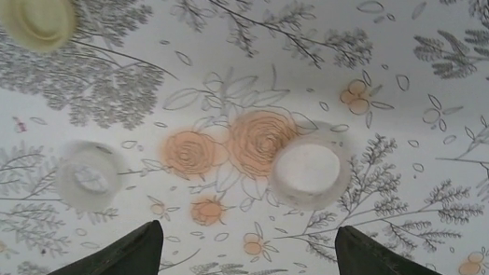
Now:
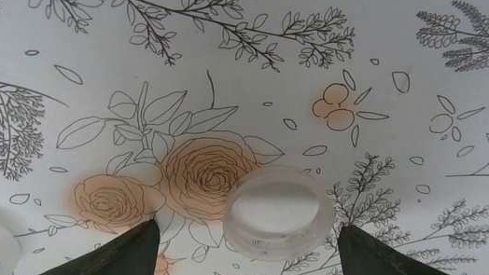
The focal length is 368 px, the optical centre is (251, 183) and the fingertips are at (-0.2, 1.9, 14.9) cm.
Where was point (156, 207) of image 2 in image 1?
[221, 161]
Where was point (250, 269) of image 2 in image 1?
[282, 222]
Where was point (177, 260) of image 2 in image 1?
[229, 208]
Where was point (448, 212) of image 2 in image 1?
[437, 189]
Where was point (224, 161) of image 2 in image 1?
[275, 130]
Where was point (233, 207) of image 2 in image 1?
[276, 166]
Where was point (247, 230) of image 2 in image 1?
[284, 187]
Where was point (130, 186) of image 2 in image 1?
[206, 142]
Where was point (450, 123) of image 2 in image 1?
[437, 116]
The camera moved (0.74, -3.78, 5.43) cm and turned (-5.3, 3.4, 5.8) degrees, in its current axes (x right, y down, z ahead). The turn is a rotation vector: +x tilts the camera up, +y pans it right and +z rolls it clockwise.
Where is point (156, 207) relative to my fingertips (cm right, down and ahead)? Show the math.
Match in image 1: (221, 161)
Lens distortion: small
Without the rotation = (221, 161) rotated by (5.3, -3.4, -5.8) degrees = (195, 131)
Shift in y = 131 - 207 = -76 px
Pixels from centre = 131 - 183 = -52 px
Depth = (focal length × move down - pixels from centre × move ahead) / shift = (368 × (-3.78) - (-52) × 5.43) / (-76) = (-1391.04 - (-282.36)) / (-76) = -1108.68 / (-76) = 14.6 cm
Right of the camera = (x - centre x) × depth / focal length = (156 - 251) × 14.6 / 368 = -3.8 cm
Down from the camera = (y - centre y) × depth / focal length = (207 - 183) × 14.6 / 368 = 1.0 cm
From the fingertips = (right, down, depth) - fingertips = (-3.8, 1.0, 14.6) - (-0.2, 1.9, 14.9) = (-3.6, -0.9, -0.3) cm
Between the fingers? maybe
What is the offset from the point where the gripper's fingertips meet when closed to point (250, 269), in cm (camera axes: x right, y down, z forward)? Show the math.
Match in image 1: (282, 222)
Lens distortion: small
Without the rotation = (282, 222) rotated by (5.3, -3.4, -5.8) degrees = (262, 186)
Shift in y = 186 - 269 = -83 px
Pixels from centre = 186 - 183 = 3 px
Depth = (focal length × move down - pixels from centre × move ahead) / shift = (368 × (-3.78) - 3 × 5.43) / (-83) = (-1391.04 - 16.29) / (-83) = -1407.33 / (-83) = 17.0 cm
Right of the camera = (x - centre x) × depth / focal length = (250 - 251) × 17.0 / 368 = 0.0 cm
Down from the camera = (y - centre y) × depth / focal length = (269 - 183) × 17.0 / 368 = 4.0 cm
From the fingertips = (right, down, depth) - fingertips = (0.0, 4.0, 17.0) - (-0.2, 1.9, 14.9) = (0.2, 2.1, 2.1) cm
Between the fingers? no
